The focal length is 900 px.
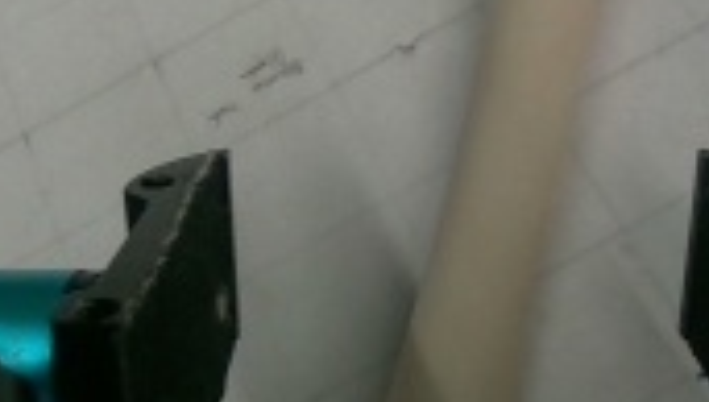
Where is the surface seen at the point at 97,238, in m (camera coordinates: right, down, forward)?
(-0.037, 0.005, 0.132)

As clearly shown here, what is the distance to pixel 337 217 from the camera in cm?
12.4

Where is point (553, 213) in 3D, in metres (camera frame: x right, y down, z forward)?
(0.026, 0.002, 0.117)

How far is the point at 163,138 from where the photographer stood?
0.135 meters

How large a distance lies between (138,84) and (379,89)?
0.125 ft

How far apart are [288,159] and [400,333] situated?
3.0 cm

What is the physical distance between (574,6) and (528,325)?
4.5cm

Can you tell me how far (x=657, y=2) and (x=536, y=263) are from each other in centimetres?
4.0

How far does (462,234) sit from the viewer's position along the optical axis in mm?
113

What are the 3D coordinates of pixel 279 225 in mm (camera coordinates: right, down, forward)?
(-10, 3, 126)

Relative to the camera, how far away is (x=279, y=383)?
0.389ft

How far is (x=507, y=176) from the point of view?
116 millimetres

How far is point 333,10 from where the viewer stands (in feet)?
0.442

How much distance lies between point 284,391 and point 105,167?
0.146ft

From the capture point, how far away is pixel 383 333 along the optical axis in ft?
0.384

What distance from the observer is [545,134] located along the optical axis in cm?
11.8

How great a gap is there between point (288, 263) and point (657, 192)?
0.050m

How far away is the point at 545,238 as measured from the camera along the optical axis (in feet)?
0.380
